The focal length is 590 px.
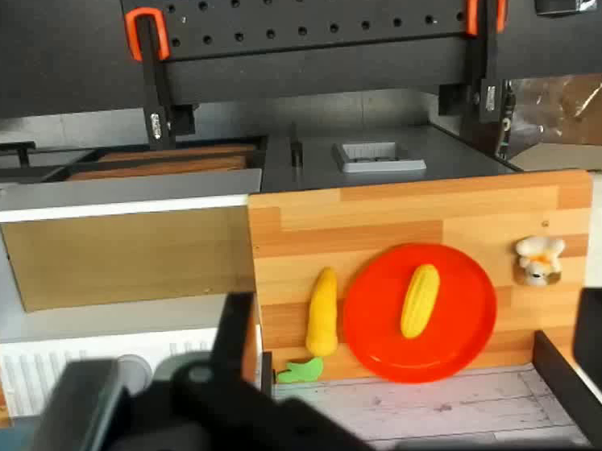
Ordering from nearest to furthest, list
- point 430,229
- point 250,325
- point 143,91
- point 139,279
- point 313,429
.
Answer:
point 313,429
point 250,325
point 143,91
point 430,229
point 139,279

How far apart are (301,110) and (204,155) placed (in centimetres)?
31.2

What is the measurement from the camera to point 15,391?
72.9 centimetres

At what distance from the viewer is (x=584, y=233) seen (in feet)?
2.20

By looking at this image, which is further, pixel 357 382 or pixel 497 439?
pixel 357 382

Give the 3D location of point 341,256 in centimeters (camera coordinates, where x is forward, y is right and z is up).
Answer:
(68.2, 4.7, -3.6)

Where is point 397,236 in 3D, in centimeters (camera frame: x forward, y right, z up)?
(67.4, 11.1, -1.3)

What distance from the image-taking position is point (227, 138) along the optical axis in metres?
1.15

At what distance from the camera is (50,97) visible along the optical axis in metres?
0.50

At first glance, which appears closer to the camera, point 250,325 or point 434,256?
point 250,325

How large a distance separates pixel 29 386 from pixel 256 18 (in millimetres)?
532

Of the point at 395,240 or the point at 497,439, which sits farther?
the point at 395,240

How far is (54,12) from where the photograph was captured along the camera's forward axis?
476 millimetres

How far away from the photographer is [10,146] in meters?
1.04

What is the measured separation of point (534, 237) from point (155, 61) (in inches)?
17.83

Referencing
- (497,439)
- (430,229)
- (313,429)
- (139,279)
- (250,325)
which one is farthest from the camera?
(139,279)

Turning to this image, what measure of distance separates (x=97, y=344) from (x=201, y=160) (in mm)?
317

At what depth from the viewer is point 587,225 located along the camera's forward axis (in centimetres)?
66.8

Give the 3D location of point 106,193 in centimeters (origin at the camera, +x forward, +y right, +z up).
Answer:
(73.0, -23.6, 3.8)

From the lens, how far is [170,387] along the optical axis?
0.11 m

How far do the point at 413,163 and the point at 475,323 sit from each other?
0.704 ft

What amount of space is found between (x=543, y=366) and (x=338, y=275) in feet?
0.88

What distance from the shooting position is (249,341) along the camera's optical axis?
13.1cm
